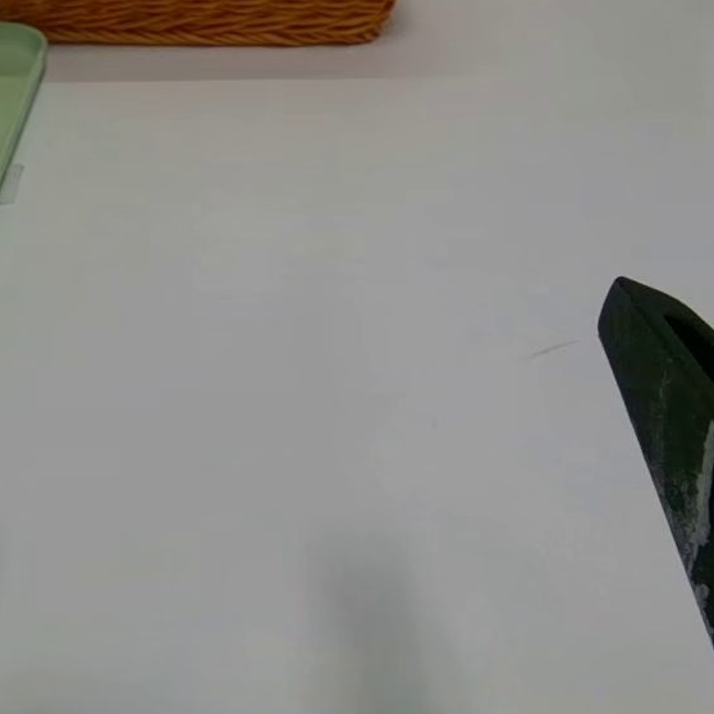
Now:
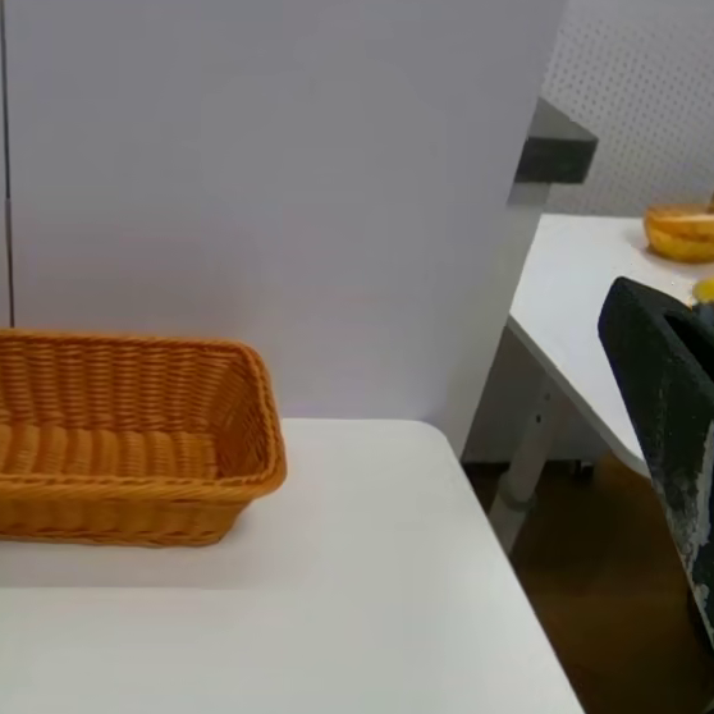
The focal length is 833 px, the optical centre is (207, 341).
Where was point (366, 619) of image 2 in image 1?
[598, 106]
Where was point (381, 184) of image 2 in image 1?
out of view
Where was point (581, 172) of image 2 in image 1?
out of view
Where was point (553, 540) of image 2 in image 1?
out of view
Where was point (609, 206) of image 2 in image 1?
out of view
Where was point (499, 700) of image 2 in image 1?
out of view
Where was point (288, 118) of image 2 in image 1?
out of view
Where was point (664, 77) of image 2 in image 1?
out of view
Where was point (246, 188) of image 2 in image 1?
out of view
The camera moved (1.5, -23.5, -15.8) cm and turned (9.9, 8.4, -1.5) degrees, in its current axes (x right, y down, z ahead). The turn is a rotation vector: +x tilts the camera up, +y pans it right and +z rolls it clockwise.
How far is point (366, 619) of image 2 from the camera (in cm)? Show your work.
Match in image 1: (598, 106)
Lens distortion: small
Corrected for the turn = (598, 106) rotated by (-9.9, -8.4, 1.5) degrees = (452, 272)
Parallax in y = 272 - 619 = -347 px
Pixels from centre = 272 - 341 = -69 px
Depth = (focal length * move down - pixels from centre * move ahead) / parallax = (833 * (-23.5) - (-69) * (-15.8)) / (-347) = (-19575.5 - 1090.2) / (-347) = -20665.7 / (-347) = 59.6 cm
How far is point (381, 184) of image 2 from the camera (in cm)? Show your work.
Match in image 1: out of view, so can't triangulate
Estimated depth ~ 66.2 cm
